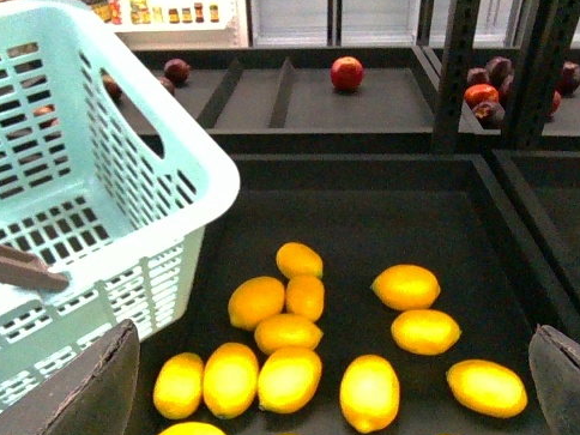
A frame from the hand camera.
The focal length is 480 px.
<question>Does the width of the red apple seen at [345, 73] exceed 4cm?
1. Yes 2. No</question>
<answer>1.</answer>
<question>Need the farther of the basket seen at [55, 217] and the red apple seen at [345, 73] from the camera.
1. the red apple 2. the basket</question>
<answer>1.</answer>
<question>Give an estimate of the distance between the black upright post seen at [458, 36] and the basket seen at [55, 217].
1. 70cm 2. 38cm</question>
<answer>1.</answer>
